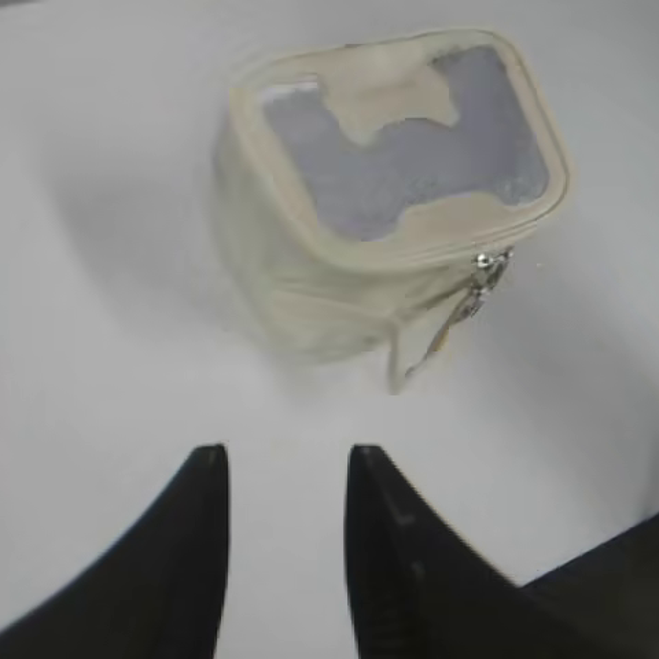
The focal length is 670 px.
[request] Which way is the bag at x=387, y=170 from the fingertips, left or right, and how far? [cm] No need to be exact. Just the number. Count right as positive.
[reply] 6
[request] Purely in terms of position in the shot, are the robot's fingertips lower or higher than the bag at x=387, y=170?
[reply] lower
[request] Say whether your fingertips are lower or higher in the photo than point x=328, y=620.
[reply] higher
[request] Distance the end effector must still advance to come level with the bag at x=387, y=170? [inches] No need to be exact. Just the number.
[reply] 10
